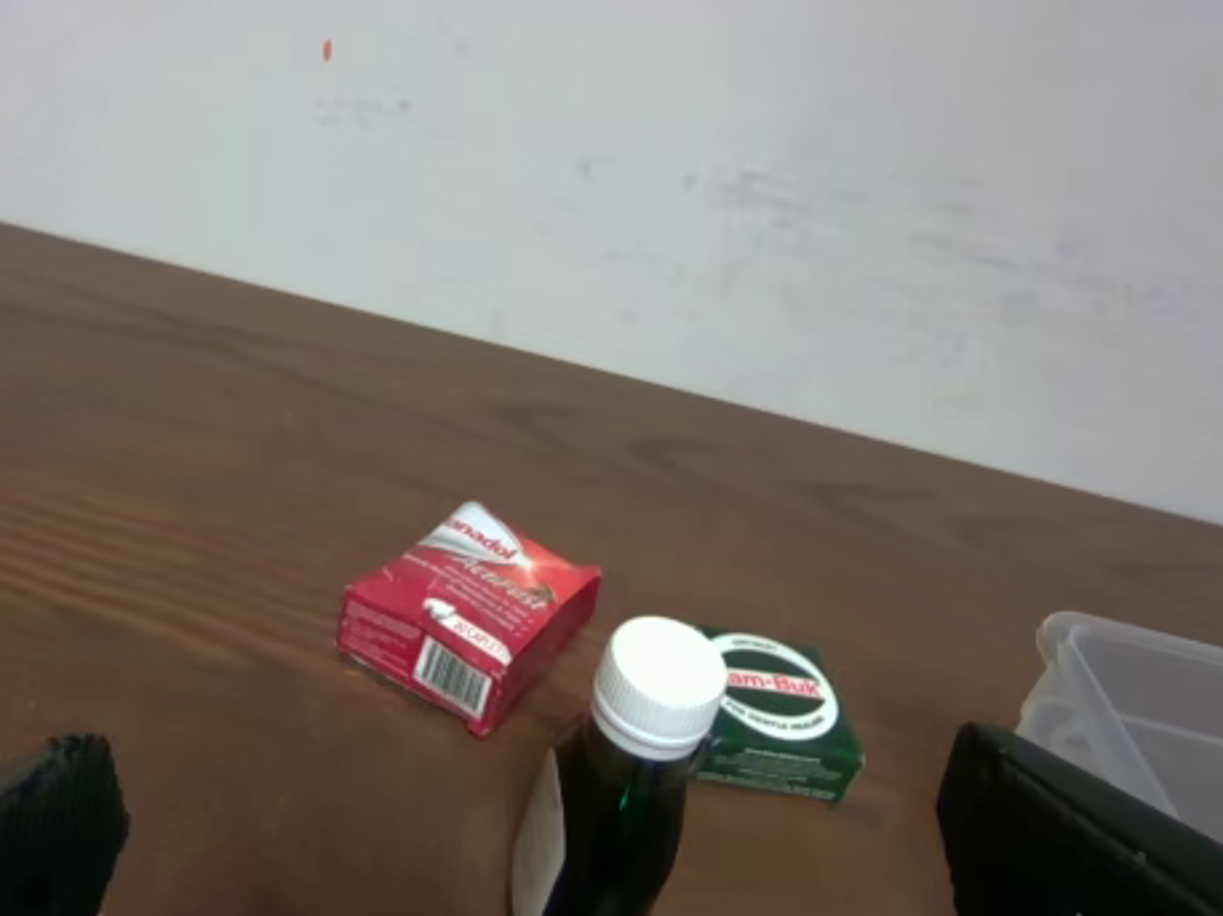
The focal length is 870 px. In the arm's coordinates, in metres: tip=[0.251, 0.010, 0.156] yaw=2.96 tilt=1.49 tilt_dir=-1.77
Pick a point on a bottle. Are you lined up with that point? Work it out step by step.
Bottle: at (626, 789)
Spot straight below the gripper: below the picture
Error right in the picture ≈ 0.049 m
Error up in the picture ≈ 0.074 m
Picture right, in the arm's axes = (cos(yaw), sin(yaw)) = (cos(2.96), sin(2.96)) = (-0.984, 0.181)
Picture up, in the arm's axes = (-sin(yaw), cos(yaw)) = (-0.181, -0.984)
Move = error right * picture right + error up * picture up = 0.049 * (-0.984, 0.181) + 0.074 * (-0.181, -0.984) = (-0.062, -0.064) m
Goal = tip + move = (0.251, 0.010) + (-0.062, -0.064) = (0.189, -0.054) m
Length of the move = sqrt((-0.062)^2 + (-0.064)^2) = 0.089 m
Lined up (within 0.02 m)? 0.089 >= 0.02, so no
